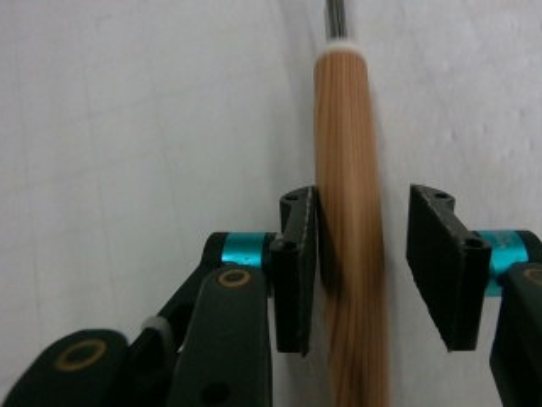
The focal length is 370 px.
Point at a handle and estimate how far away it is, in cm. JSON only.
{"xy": [346, 153], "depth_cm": 9.4}
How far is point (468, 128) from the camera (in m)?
0.12
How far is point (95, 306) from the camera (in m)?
0.11
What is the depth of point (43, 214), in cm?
11.9
